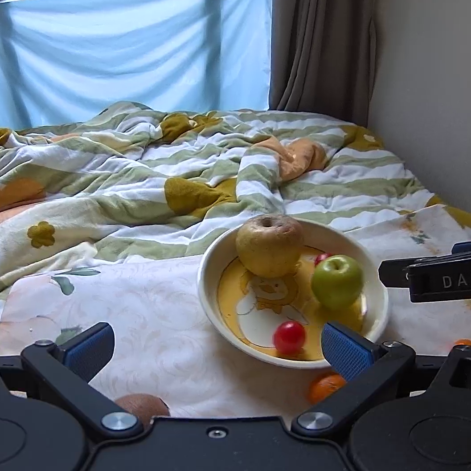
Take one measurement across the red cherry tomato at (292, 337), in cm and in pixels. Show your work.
True size ≈ 2.9 cm
Endpoints: (272, 337), (305, 337)
Size in the image = 305 − 272 = 33 px
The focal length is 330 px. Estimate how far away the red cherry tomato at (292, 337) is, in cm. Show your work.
Distance = focal length × true size ÷ size in the image = 330 × 2.9 ÷ 33 = 29.0 cm
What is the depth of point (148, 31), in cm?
116.6
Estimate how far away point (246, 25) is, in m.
1.225
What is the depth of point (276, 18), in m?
1.100
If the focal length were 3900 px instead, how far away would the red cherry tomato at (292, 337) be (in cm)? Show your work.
Distance = focal length × true size ÷ size in the image = 3900 × 2.9 ÷ 33 = 342.7 cm
